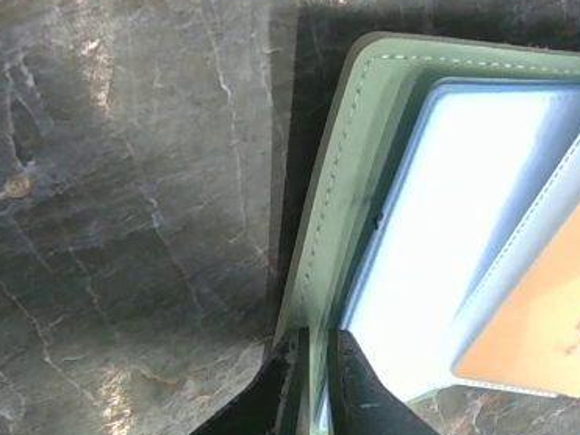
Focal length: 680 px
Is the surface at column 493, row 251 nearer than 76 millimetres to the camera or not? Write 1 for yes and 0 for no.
0

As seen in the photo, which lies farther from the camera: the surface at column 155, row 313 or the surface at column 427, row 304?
The surface at column 427, row 304

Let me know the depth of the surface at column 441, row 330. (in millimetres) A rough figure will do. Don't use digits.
One hundred sixty-two millimetres

